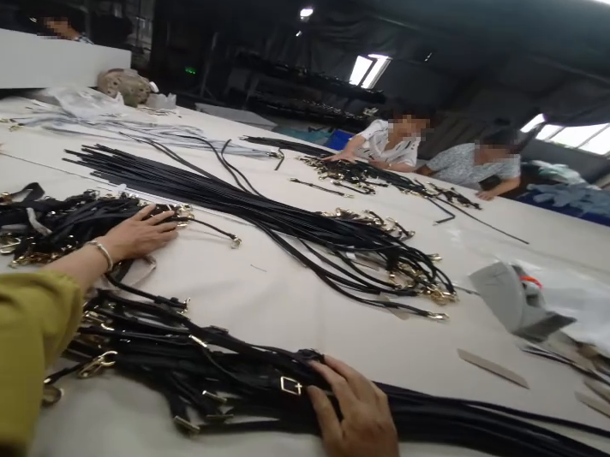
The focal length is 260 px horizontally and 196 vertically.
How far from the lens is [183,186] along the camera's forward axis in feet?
2.262

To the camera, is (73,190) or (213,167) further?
(213,167)

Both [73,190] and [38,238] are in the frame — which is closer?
[38,238]

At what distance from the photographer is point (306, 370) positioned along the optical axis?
39.6 cm

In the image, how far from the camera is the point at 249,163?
1.024m

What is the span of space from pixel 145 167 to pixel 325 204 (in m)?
0.607

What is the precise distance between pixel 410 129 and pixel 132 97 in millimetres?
1604

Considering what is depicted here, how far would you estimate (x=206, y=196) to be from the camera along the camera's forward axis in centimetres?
68.5

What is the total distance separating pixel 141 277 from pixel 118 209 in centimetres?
18.6

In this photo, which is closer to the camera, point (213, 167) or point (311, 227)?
point (311, 227)

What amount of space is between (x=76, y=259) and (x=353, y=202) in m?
0.914

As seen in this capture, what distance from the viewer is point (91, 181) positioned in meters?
0.554

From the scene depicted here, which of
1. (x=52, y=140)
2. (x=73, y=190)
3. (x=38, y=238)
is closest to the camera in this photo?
(x=38, y=238)

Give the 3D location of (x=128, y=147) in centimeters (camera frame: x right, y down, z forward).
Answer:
(-60.5, -37.4, 77.5)

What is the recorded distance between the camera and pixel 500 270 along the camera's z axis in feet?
2.648

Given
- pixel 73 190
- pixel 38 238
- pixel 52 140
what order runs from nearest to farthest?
pixel 38 238
pixel 73 190
pixel 52 140

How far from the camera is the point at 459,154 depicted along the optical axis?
6.735ft

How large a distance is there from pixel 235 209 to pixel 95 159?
0.473 metres

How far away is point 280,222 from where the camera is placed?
698 millimetres

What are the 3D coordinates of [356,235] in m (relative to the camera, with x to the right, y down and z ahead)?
(0.128, 0.023, 0.764)

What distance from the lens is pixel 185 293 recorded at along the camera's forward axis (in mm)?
420

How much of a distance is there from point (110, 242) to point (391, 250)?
0.657 metres

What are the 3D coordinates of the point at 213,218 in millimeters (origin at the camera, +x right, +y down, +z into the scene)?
(-220, -29, 611)
